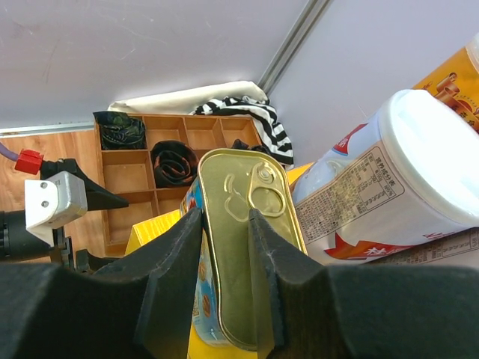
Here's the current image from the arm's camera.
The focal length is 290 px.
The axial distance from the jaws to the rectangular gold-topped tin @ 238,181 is 1.9 cm.
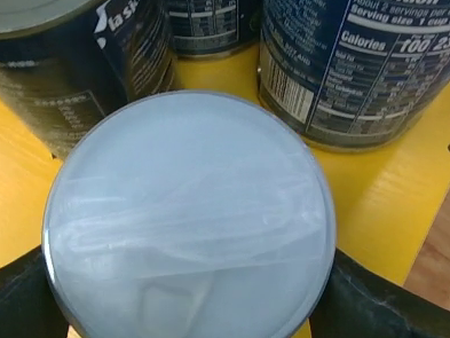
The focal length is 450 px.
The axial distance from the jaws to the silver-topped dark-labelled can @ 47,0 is 3.0 cm.
